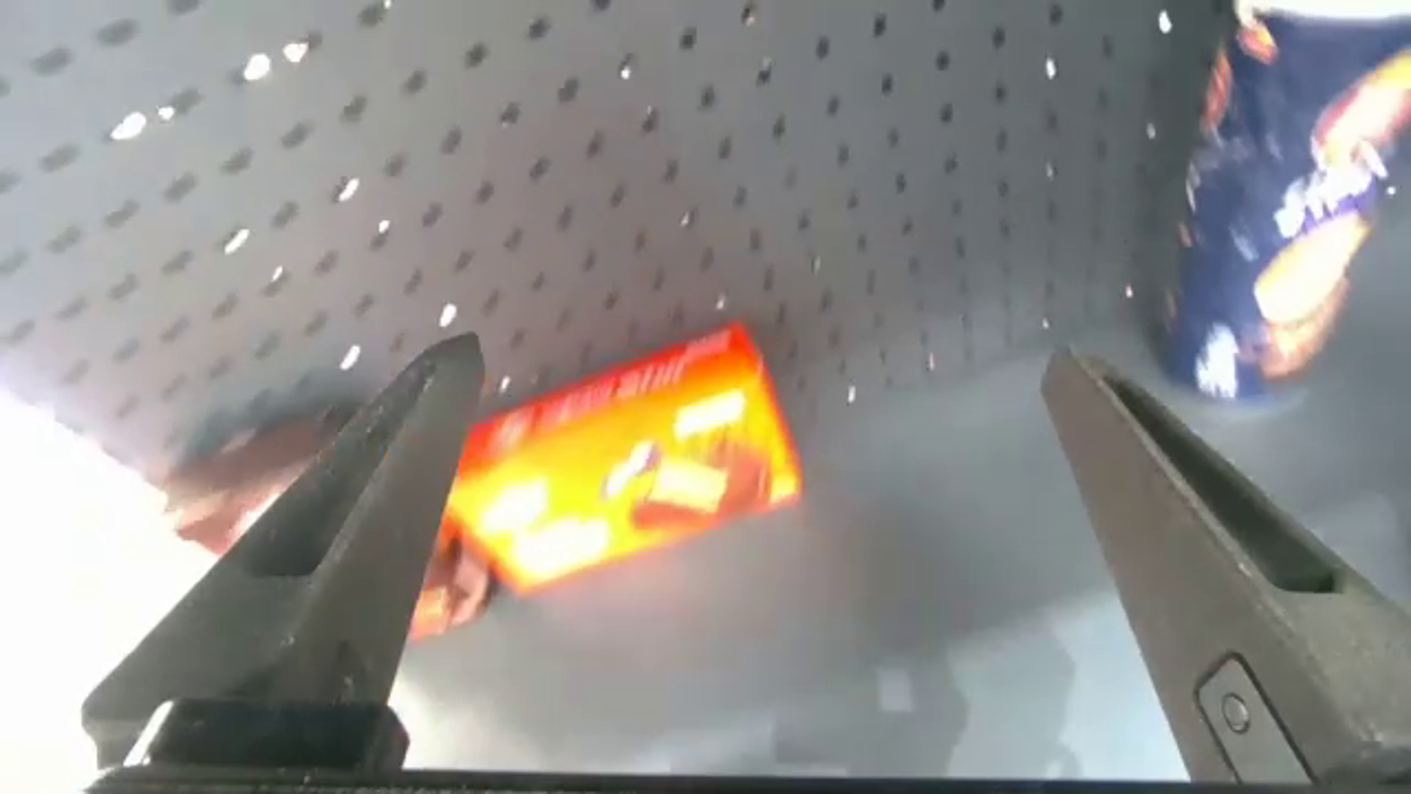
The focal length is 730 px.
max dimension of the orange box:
6.4 inches
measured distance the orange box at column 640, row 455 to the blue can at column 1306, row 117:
11.5 inches
